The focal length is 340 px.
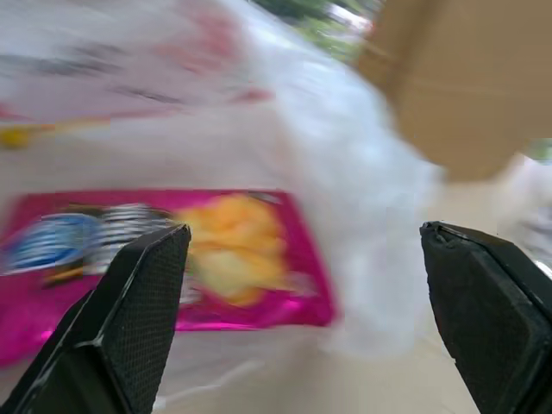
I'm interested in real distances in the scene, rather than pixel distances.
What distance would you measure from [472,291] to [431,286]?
0.84 inches

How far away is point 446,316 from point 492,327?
0.018 m

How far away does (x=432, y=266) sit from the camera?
92 mm

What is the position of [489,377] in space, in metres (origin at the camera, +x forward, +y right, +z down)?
(0.066, 0.043, 0.034)

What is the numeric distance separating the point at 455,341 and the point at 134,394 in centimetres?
7.1

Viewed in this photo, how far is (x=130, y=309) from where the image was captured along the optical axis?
63 millimetres

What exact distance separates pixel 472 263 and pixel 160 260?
0.069 meters

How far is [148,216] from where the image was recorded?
0.175 metres

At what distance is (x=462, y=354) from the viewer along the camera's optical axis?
0.248 feet

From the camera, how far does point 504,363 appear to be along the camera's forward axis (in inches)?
2.44

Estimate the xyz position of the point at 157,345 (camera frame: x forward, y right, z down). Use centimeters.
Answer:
(7.4, -2.5, 3.1)

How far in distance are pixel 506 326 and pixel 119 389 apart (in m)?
0.071

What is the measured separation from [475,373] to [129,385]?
0.070 meters

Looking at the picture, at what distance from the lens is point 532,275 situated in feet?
0.209

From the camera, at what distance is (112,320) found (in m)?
0.058

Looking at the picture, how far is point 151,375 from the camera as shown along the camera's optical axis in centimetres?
7.1

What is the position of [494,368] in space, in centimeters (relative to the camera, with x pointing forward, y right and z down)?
(6.5, 4.3, 3.1)

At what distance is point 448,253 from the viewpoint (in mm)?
83
